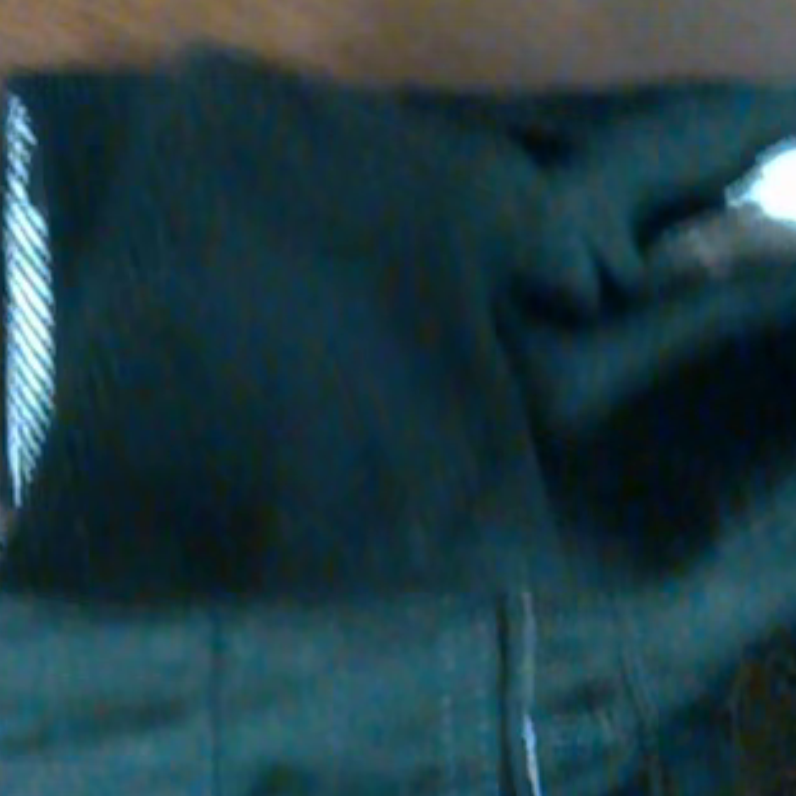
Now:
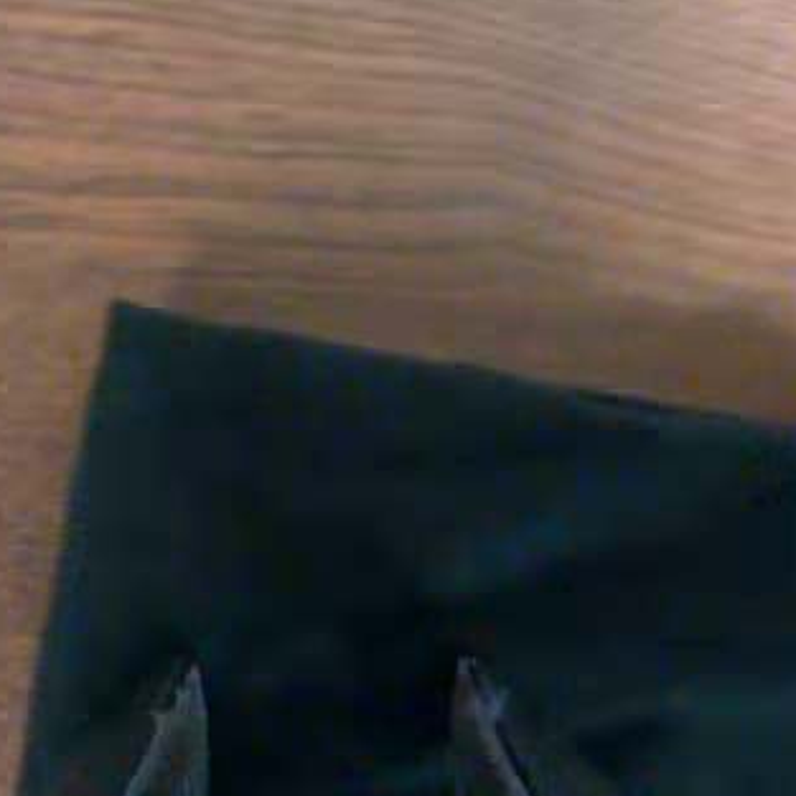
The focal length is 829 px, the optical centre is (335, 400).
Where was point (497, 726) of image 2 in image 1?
on the gripper
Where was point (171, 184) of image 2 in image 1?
out of view
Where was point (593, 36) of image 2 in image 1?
out of view
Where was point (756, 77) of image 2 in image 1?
out of view
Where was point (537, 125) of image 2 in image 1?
out of view
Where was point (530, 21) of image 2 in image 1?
out of view
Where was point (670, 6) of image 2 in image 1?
out of view
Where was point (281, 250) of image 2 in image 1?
out of view
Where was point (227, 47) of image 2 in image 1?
out of view
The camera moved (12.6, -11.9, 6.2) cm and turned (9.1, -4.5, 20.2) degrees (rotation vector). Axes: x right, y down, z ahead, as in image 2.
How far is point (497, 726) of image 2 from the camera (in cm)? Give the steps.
In image 1: it moves with the camera, so can't triangulate
Depth by eye ≈ 7.4 cm
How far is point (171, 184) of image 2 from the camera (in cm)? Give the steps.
In image 1: out of view, so can't triangulate
Depth by eye ≈ 14.9 cm
